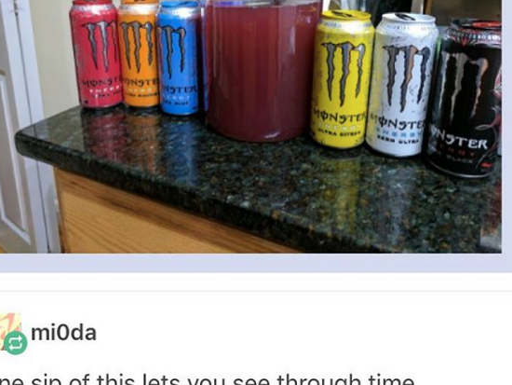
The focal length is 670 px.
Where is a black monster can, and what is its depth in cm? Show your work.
Pixel: (466, 99)
Endpoints: (459, 175), (474, 20)
Size in the image = sqrt((474 - 459)^2 + (175 - 20)^2) = 156 px
Actual size ≈ 16.6 cm
Depth = focal length * actual size / size in the image = 670 * 16.6 / 156 = 71.3 cm
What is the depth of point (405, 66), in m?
0.734
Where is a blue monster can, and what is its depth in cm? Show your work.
Pixel: (179, 56)
Endpoints: (178, 1), (180, 114)
Size in the image = sqrt((180 - 178)^2 + (114 - 1)^2) = 113 px
Actual size ≈ 14.8 cm
Depth = focal length * actual size / size in the image = 670 * 14.8 / 113 = 87.8 cm
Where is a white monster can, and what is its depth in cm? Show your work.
Pixel: (401, 83)
Endpoints: (392, 154), (409, 12)
Size in the image = sqrt((409 - 392)^2 + (154 - 12)^2) = 143 px
Actual size ≈ 15.9 cm
Depth = focal length * actual size / size in the image = 670 * 15.9 / 143 = 74.5 cm
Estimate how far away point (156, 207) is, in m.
0.791
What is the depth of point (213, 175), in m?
0.762
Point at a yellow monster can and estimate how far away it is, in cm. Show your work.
Pixel: (342, 77)
Endpoints: (336, 147), (346, 10)
Size in the image = sqrt((346 - 336)^2 + (147 - 10)^2) = 137 px
Actual size ≈ 15.7 cm
Depth = focal length * actual size / size in the image = 670 * 15.7 / 137 = 76.8 cm
